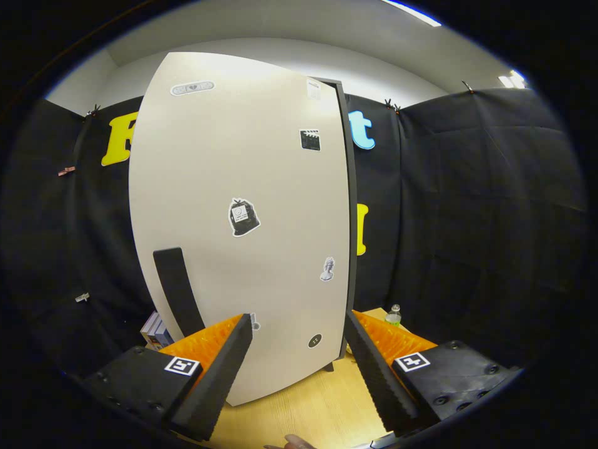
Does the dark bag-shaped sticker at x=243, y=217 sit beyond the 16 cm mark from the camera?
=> yes
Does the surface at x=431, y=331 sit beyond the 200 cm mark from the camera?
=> no
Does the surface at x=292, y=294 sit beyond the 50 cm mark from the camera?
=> no
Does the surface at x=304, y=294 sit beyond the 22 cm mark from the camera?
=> yes
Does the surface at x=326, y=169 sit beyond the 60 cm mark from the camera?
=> no
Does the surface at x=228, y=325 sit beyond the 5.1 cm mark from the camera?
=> yes
